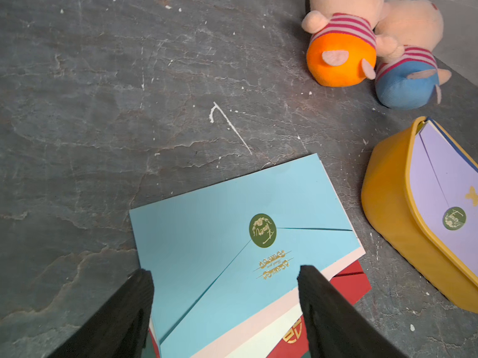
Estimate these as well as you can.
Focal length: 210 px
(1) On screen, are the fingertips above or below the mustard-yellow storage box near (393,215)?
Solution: below
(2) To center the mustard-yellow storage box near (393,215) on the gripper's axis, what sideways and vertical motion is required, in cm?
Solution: 18.7 cm right / 6.6 cm down
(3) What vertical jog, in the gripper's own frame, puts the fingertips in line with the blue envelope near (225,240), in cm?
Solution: 6.1 cm down
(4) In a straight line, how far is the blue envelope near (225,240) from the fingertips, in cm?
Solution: 10.2 cm
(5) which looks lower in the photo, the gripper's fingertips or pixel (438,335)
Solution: pixel (438,335)
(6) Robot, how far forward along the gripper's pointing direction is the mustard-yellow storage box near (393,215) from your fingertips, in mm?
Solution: 121 mm
